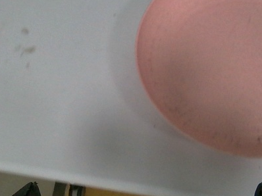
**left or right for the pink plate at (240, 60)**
Right

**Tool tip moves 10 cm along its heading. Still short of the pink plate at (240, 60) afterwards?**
Yep

